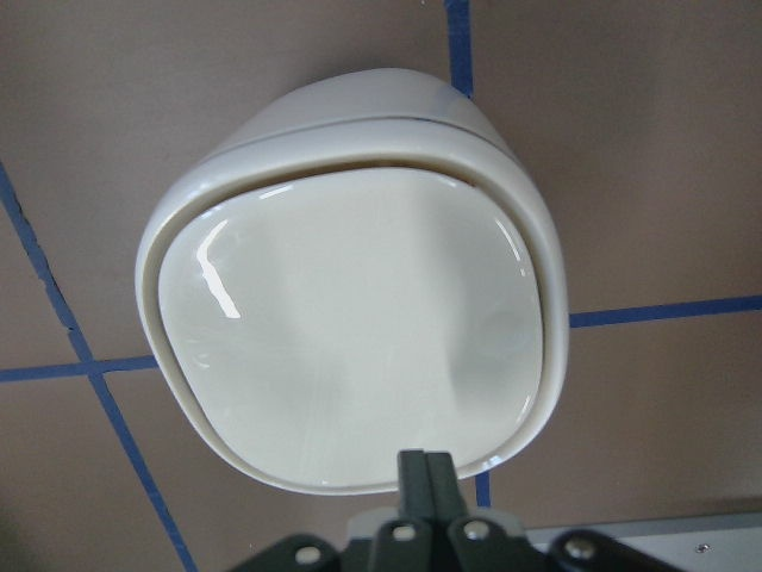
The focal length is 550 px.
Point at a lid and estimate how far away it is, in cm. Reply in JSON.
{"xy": [350, 312], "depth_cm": 15.9}
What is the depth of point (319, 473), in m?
0.192
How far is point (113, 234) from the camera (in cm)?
30.2
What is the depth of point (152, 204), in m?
0.292
